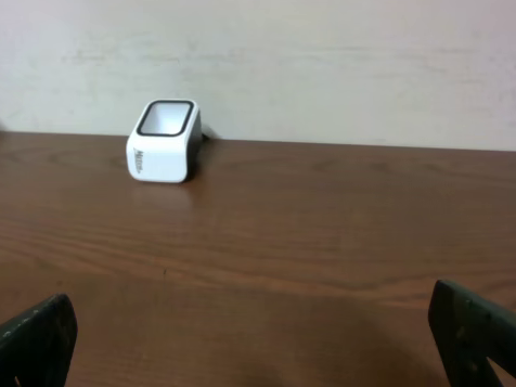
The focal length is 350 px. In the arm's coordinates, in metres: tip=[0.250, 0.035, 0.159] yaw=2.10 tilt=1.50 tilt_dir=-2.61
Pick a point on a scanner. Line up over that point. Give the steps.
Scanner: pixel (163, 142)
Going straight down, the gripper lands: below the image
Gap right in the image ~ -0.116 m
Gap up in the image ~ 0.382 m
Image right, in the arm's axes = (cos(yaw), sin(yaw)) = (cos(2.10), sin(2.10)) = (-0.505, 0.863)
Image up, in the arm's axes = (-sin(yaw), cos(yaw)) = (-0.863, -0.505)
Move = gap right * image right + gap up * image up = -0.116 * (-0.505, 0.863) + 0.382 * (-0.863, -0.505) = (-0.271, -0.293) m
Goal = tip + move = (0.250, 0.035) + (-0.271, -0.293) = (-0.021, -0.258) m
Length of the move = sqrt((-0.271)**2 + (-0.293)**2) = 0.399 m
Lined up to begin with (within 0.02 m)? 0.399 >= 0.02, so no
